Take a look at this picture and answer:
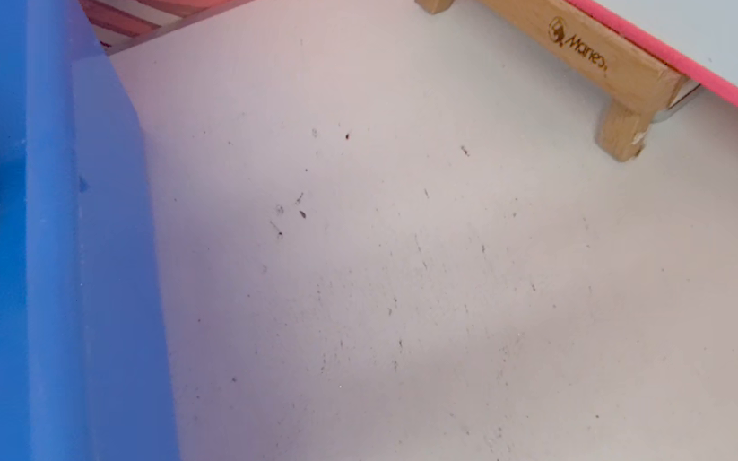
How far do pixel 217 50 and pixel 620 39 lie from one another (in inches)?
10.63

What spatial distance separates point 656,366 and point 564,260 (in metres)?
0.065

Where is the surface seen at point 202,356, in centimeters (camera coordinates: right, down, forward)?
(-8.8, 6.3, 31.6)

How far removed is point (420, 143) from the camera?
0.358 m

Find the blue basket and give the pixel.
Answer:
(83, 261)

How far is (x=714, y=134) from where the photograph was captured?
316mm

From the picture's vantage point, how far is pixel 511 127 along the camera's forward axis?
0.349 metres

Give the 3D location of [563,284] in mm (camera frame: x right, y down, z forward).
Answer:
(95, 26, 291)

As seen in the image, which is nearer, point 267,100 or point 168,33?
point 267,100

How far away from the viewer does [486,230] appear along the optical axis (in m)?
0.317

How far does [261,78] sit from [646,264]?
0.263 meters

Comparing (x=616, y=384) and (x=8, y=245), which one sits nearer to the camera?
(x=616, y=384)

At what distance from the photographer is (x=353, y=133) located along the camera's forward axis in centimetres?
37.4

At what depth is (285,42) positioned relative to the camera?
1.406 ft

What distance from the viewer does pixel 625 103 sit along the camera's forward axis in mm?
288

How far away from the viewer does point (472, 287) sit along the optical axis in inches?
11.86

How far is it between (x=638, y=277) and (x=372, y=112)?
180 mm

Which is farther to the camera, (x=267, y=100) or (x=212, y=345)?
(x=267, y=100)
